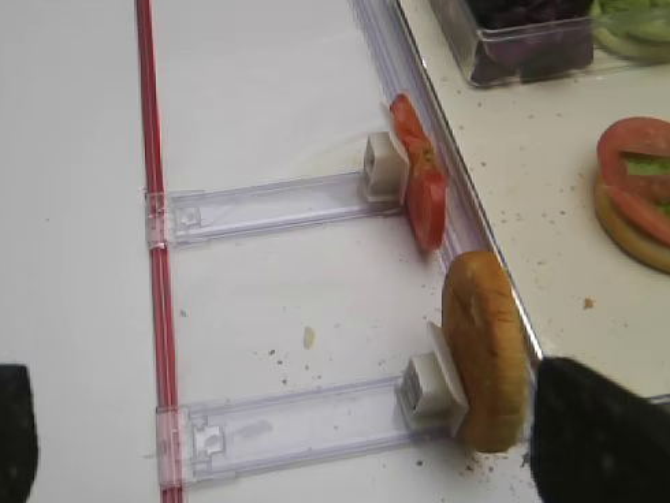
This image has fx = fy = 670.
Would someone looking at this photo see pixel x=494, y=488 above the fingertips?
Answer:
No
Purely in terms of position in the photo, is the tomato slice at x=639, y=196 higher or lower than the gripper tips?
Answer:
Higher
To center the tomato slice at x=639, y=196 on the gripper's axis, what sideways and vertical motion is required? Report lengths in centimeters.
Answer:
Right 20.0 centimeters, down 3.7 centimeters
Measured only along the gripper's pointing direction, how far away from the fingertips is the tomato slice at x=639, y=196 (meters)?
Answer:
Approx. 0.255 meters
